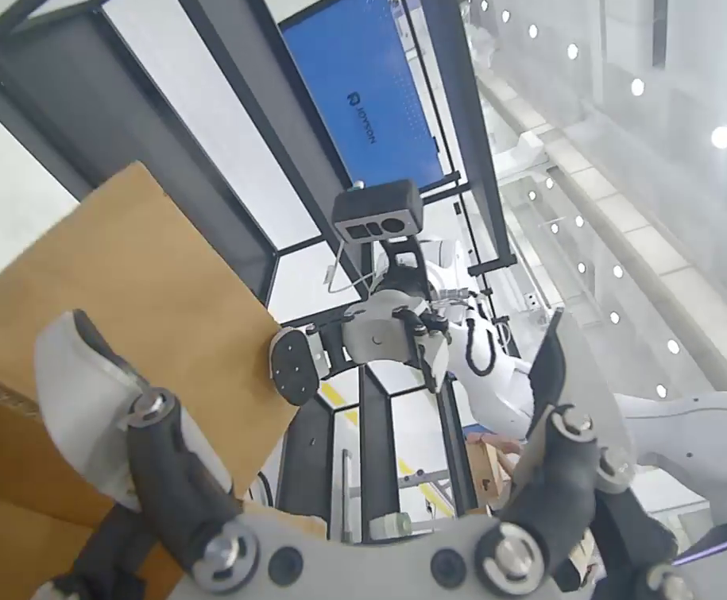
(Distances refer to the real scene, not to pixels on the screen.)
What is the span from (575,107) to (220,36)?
5.921 meters

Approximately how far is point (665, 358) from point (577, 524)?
580.3cm

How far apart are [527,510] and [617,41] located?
582.6 cm

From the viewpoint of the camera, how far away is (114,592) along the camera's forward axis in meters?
0.071

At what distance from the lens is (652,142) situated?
4390 mm

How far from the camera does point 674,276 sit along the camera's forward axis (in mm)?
4258

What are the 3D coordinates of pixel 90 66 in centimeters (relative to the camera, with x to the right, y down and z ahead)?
(-57.5, -49.2, 76.8)

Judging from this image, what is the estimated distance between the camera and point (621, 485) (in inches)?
2.84

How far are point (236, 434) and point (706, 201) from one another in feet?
18.845

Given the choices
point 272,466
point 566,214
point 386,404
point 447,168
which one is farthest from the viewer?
point 566,214

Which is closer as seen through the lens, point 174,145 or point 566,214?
point 174,145

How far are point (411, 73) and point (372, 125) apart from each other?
0.439 m

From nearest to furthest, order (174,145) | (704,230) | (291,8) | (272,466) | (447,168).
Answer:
(174,145), (272,466), (291,8), (447,168), (704,230)

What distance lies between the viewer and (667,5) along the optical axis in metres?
3.510

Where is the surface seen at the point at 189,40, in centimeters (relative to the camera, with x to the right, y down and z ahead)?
(-101.2, -150.4, 214.4)

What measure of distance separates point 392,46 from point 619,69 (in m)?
3.579

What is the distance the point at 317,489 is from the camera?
1743mm

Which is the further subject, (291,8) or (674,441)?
(291,8)

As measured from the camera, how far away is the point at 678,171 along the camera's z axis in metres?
4.240

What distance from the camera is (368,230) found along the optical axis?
0.294m

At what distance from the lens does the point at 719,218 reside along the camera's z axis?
13.395ft

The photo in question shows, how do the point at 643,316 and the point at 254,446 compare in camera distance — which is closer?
the point at 254,446

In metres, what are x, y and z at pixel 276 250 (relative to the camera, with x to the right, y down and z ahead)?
(-0.290, -0.165, 1.278)
